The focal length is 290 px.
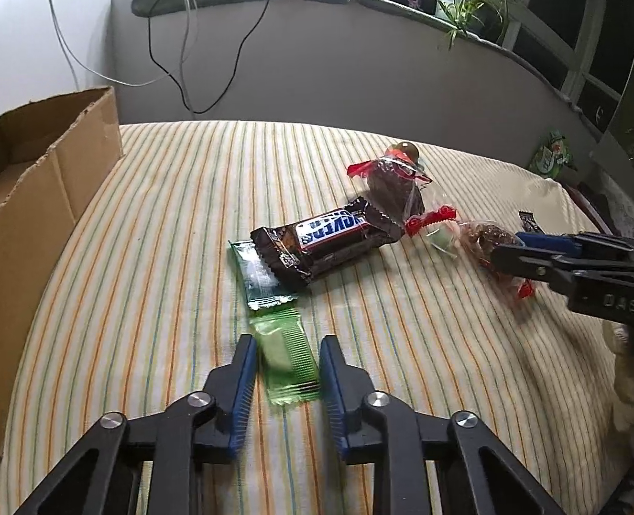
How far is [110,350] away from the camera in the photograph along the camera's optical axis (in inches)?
4.02

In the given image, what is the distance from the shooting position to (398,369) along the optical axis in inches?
5.05

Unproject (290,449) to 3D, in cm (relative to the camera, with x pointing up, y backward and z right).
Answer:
(-7.3, -9.4, -0.9)

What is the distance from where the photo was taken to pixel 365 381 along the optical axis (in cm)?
9.0

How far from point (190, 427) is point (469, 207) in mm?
270

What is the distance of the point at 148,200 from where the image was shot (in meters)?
0.171

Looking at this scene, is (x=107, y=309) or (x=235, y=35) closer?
(x=107, y=309)

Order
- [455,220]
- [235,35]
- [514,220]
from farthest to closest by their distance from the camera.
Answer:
[235,35] > [514,220] > [455,220]

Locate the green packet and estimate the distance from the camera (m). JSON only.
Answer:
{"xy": [288, 362], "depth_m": 0.115}

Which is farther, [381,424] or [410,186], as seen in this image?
[410,186]

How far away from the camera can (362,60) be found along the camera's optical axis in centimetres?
51.0

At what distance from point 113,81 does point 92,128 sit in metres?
0.473

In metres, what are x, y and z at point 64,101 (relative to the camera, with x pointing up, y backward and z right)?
(0.141, -0.155, -0.212)

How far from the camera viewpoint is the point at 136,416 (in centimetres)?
8.7

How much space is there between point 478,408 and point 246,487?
114 mm

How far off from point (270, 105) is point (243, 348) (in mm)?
582

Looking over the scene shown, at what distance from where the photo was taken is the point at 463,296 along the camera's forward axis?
0.559 ft

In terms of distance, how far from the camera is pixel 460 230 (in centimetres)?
21.0
